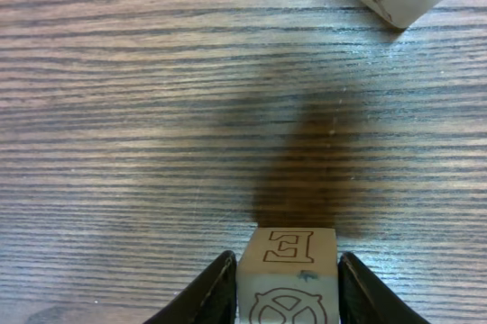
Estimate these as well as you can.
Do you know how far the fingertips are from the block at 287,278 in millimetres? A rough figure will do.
12
